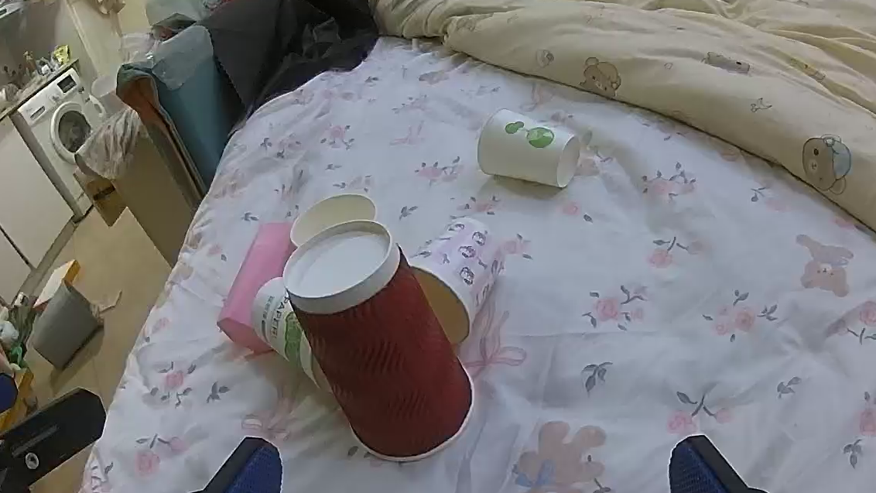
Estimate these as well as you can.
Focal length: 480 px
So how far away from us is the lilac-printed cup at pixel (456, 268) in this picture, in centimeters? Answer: 30.9 centimeters
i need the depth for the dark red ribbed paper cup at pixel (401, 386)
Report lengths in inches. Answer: 9.7 inches
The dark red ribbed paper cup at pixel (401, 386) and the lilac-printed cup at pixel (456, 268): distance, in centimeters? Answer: 9.5 centimeters
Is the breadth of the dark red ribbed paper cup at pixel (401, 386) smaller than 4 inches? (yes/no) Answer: yes
